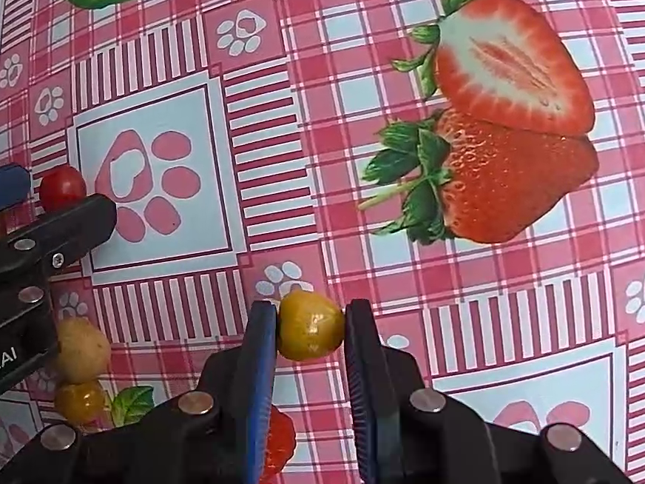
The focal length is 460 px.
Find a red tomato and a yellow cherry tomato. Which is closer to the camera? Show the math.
Red tomato: pixel (61, 185), depth ≈ 15.7 cm
Yellow cherry tomato: pixel (308, 318), depth ≈ 11.5 cm
Compare the depths: 11.5 < 15.7
Answer: yellow cherry tomato
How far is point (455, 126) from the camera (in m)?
0.143
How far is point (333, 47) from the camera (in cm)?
15.3
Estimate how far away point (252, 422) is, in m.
0.075
